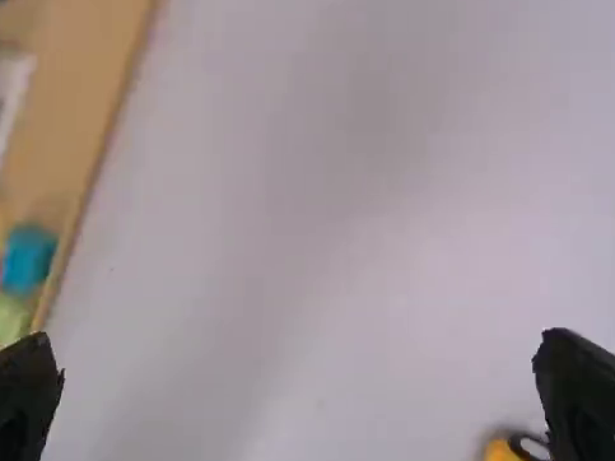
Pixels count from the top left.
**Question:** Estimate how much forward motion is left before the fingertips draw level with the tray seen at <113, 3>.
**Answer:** 10.4 in.

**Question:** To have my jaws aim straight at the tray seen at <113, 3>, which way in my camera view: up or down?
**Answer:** Up.

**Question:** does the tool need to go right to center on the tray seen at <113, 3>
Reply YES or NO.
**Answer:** NO.

